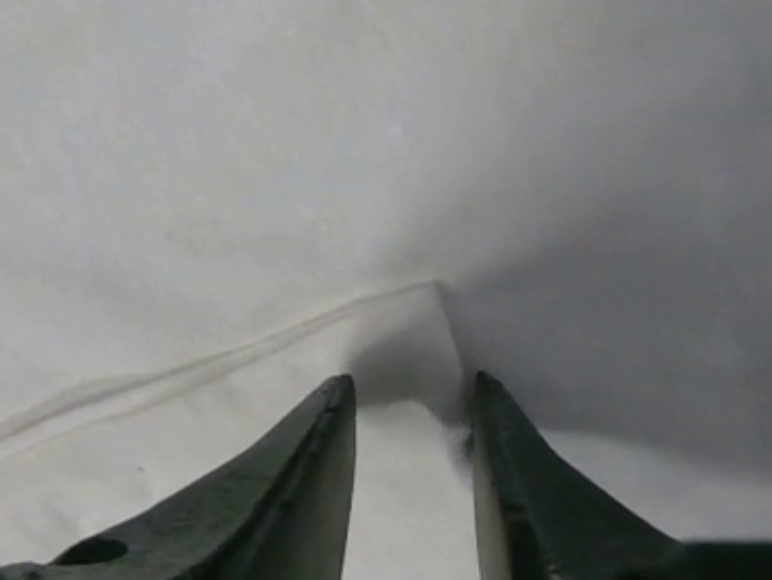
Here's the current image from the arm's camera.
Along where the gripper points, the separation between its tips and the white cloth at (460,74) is 23mm.
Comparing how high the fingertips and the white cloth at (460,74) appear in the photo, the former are lower.
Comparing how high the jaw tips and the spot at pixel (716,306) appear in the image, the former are lower.
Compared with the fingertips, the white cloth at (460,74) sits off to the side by 8mm right.
